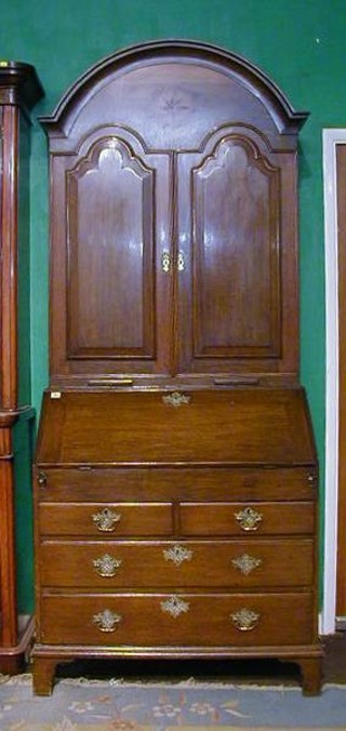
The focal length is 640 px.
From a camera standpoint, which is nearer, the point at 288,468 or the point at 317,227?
the point at 288,468

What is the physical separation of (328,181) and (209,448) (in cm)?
121

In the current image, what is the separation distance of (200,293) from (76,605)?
1.19 metres

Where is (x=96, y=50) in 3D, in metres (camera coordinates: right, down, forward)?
(-0.30, -1.25, 2.54)

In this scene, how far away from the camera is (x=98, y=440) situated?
2189 millimetres

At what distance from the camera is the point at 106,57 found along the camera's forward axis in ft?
7.71

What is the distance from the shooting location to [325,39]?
255cm

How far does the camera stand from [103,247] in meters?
2.40

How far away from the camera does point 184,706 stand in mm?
2113

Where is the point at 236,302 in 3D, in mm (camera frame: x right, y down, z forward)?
(239, -239, 2410)

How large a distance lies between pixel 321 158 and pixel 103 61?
36.5 inches

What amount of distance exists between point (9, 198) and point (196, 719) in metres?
1.86

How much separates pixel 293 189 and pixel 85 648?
1798 mm

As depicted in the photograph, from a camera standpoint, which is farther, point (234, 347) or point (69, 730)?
point (234, 347)

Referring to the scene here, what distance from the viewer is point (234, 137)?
2389mm

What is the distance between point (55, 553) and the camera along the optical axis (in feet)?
6.95

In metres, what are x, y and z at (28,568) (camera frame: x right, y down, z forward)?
(-0.58, 0.82, 2.57)

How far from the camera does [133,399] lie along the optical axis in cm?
234

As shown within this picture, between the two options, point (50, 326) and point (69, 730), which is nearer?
point (69, 730)

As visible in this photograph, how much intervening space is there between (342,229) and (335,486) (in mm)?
1043

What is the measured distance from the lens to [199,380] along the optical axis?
240 cm
